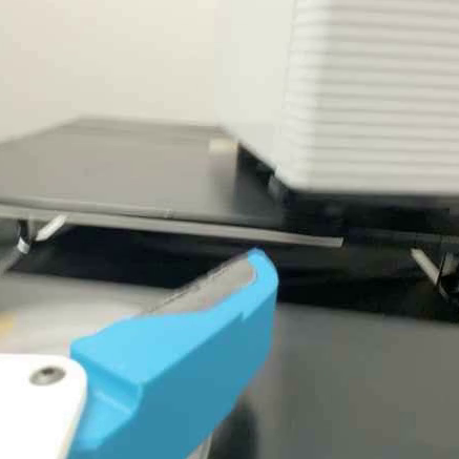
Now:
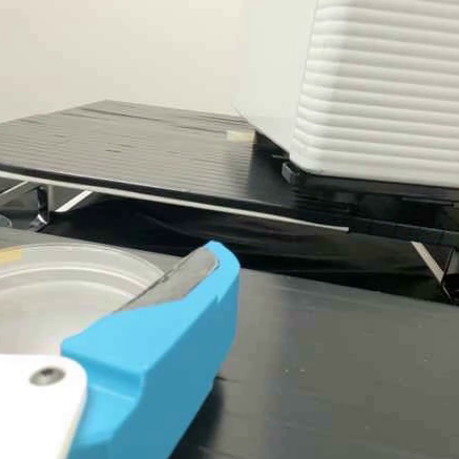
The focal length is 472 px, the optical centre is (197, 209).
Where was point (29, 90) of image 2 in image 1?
[4, 110]
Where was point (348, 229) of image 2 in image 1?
[343, 240]
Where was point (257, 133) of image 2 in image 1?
[241, 144]
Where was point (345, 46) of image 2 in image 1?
[327, 53]
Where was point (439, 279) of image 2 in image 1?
[435, 280]
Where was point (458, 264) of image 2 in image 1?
[453, 262]
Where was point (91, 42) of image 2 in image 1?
[65, 58]
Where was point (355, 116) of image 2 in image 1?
[343, 125]
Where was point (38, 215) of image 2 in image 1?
[19, 241]
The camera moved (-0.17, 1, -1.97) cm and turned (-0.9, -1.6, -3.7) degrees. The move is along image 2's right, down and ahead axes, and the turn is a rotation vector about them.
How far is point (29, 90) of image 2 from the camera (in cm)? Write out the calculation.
In image 1: (4, 110)
Lens distortion: small
With the camera's turn undone = (4, 110) rotated by (0.9, 1.6, 3.7) degrees = (25, 92)
Shift in x = 25 - 29 = -4 px, too small to triangulate
Estimated depth ~ 120.2 cm
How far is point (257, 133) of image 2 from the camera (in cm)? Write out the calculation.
In image 1: (241, 144)
Lens distortion: small
With the camera's turn undone = (241, 144) rotated by (0.9, 1.6, 3.7) degrees = (259, 140)
Shift in y = 140 - 133 = 7 px, too small to triangulate
Estimated depth ~ 64.4 cm
